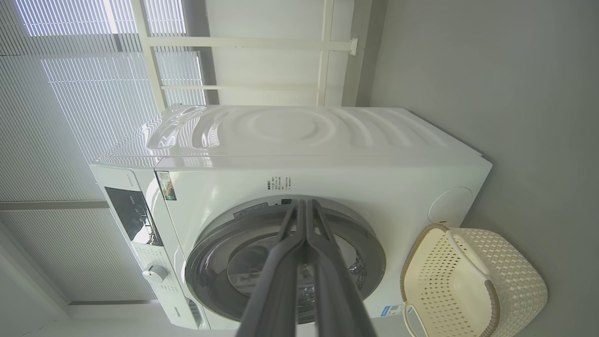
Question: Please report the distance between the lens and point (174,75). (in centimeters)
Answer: 114.8

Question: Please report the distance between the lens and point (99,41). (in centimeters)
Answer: 112.7

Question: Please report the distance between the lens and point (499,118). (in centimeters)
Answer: 49.3

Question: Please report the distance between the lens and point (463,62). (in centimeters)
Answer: 59.1

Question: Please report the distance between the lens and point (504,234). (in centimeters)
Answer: 48.5

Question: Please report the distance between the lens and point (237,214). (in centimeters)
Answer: 47.3

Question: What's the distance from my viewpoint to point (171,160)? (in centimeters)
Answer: 45.4

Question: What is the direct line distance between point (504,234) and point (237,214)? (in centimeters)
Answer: 58.0

